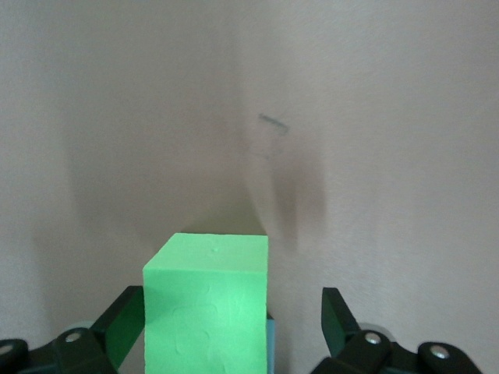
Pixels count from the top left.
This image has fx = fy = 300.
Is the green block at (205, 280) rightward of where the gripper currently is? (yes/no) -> No
